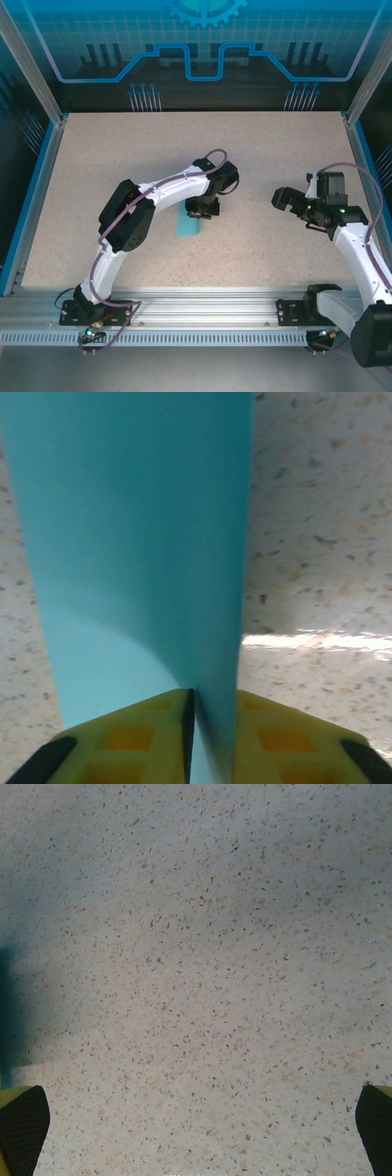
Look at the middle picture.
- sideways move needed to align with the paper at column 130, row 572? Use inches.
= left 1.0
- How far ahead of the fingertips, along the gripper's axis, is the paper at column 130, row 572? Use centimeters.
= 3.0
